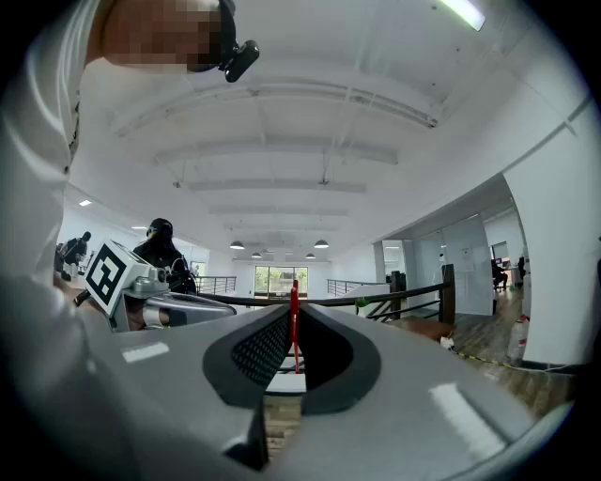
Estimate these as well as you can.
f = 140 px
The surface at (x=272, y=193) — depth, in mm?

The surface at (x=272, y=193) lies at roughly 4351 mm from the camera.

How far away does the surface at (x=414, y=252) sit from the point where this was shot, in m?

The range from the camera to the surface at (x=414, y=252) is 4.243 m.

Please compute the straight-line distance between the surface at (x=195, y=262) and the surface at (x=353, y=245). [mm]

The real-world distance between the surface at (x=195, y=262) and the surface at (x=353, y=245) is approximately 7075 mm.

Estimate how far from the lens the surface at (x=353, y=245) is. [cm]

The surface at (x=353, y=245) has a depth from the camera of 506.8 cm.

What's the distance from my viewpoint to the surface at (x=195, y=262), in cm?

In this image, the depth of the surface at (x=195, y=262) is roughly 589.2 cm.

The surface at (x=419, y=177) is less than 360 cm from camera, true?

Yes.

